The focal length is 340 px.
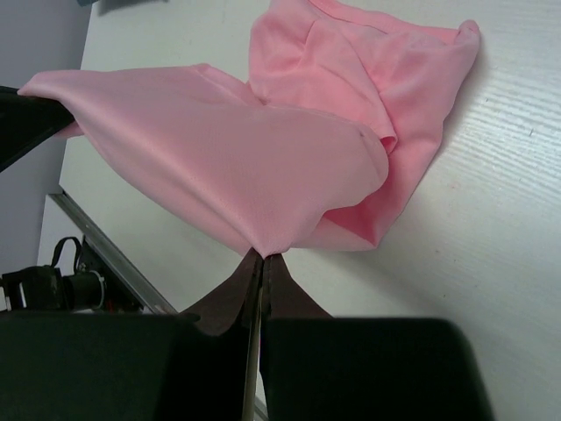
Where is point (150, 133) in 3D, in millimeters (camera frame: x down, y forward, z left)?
(-42, 175, 67)

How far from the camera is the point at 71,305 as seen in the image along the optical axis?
0.527 metres

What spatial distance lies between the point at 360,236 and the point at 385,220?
2.8 centimetres

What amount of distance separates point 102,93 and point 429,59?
0.222 metres

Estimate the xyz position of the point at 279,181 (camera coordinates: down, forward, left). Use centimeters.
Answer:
(-1.7, 16.8, 0.1)

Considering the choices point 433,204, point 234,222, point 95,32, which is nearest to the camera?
point 234,222

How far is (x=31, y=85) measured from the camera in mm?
216

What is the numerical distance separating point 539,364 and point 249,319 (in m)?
0.260

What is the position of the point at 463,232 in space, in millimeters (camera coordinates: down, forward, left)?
(13, 262, -140)

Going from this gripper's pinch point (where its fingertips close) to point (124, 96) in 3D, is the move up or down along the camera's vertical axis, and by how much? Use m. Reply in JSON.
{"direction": "up", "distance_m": 0.089}

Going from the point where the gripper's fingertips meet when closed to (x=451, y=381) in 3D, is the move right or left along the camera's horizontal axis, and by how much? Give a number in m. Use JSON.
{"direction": "right", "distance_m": 0.021}

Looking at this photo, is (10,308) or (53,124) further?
(10,308)

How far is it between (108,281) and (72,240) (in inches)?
6.28

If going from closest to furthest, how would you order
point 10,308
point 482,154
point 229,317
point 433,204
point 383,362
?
point 383,362 → point 229,317 → point 482,154 → point 433,204 → point 10,308

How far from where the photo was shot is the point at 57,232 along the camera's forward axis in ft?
2.337

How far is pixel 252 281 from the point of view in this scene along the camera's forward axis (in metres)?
0.101

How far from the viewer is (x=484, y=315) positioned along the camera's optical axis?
0.255 metres

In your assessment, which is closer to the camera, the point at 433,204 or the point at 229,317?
the point at 229,317

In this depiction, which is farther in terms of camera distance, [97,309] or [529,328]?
[97,309]

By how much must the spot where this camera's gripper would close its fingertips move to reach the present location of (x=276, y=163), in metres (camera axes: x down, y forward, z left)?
(-0.044, 0.029, -0.004)

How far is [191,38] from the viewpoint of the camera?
0.454m

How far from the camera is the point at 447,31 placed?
26.2cm

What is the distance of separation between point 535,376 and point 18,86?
33.47 inches

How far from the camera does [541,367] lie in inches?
9.24

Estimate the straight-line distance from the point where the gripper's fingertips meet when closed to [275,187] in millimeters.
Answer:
33

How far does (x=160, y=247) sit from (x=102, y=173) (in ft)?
0.714

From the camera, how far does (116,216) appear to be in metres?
0.582
